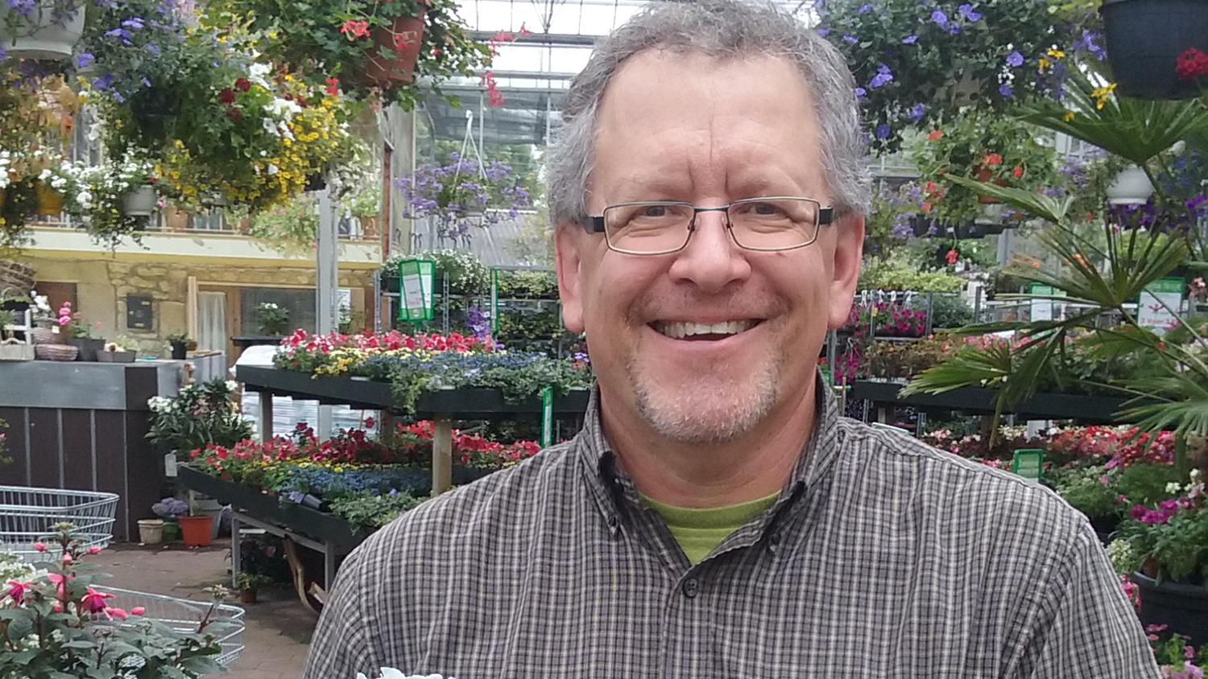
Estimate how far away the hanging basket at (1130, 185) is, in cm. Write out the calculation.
Edge pixels: (1105, 189), (1154, 189)
Real size: about 24.7 cm
Size in pixels = 1154 - 1105 = 49 px
Focal length: about 1100 px
Distance = focal length * real size / size in pixels = 1100 * 24.7 / 49 = 554.5 cm
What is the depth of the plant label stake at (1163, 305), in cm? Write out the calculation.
Edge pixels: (1161, 277), (1161, 334)
Real size: about 23.5 cm
Size in pixels = 334 - 277 = 57 px
Distance = focal length * real size / size in pixels = 1100 * 23.5 / 57 = 453.5 cm
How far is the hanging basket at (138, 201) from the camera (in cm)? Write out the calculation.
Edge pixels: (122, 200), (157, 200)
Real size: about 20.3 cm
Size in pixels = 157 - 122 = 35 px
Distance = focal length * real size / size in pixels = 1100 * 20.3 / 35 = 638.0 cm
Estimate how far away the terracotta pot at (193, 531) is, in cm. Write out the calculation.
Edge pixels: (179, 527), (212, 527)
Real size: about 23.7 cm
Size in pixels = 212 - 179 = 33 px
Distance = focal length * real size / size in pixels = 1100 * 23.7 / 33 = 790.0 cm
